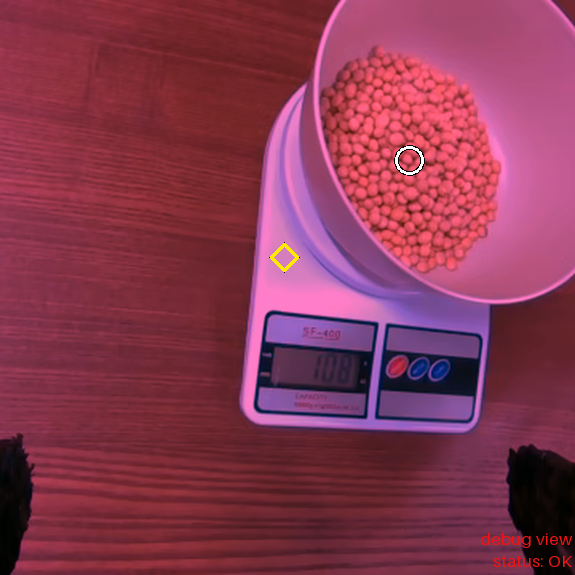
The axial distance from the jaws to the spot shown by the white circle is 8.1 inches.
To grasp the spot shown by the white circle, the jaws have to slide right.
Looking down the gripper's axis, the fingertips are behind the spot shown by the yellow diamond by 7.6 inches.
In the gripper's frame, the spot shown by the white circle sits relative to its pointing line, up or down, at 0.5 inches up.
